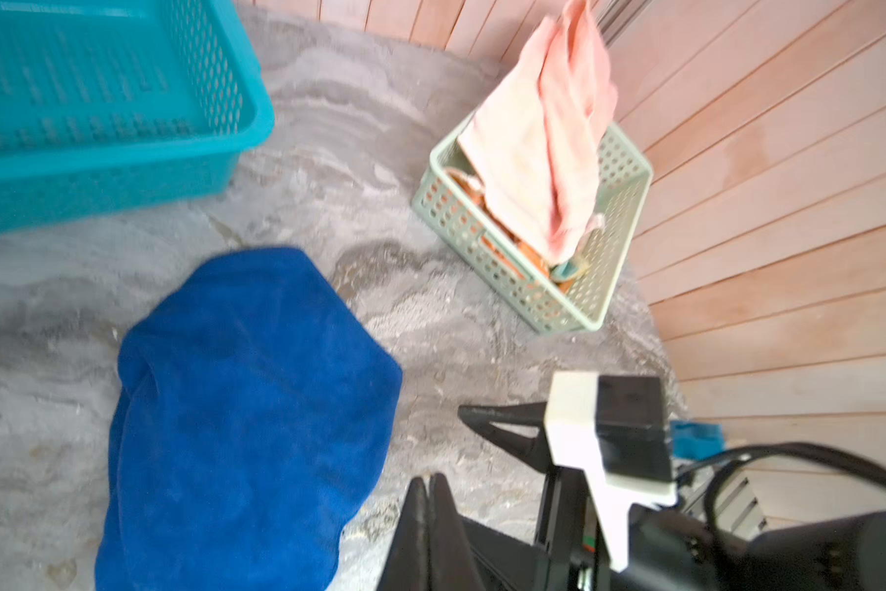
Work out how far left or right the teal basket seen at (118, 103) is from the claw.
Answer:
Probably 0.278 metres left.
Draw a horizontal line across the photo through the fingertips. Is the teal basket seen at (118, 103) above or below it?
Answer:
The teal basket seen at (118, 103) appears above the fingertips in the photo.
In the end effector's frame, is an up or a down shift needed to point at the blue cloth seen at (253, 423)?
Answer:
Shift down.
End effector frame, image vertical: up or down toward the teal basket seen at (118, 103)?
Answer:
Needs to go up.
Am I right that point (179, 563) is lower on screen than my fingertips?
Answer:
Yes.
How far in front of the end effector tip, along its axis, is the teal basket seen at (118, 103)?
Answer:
Roughly 0.288 metres ahead of the tips.
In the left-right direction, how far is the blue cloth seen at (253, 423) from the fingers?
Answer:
Just about 0.129 metres left.
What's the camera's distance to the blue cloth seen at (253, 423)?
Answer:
About 0.248 metres.
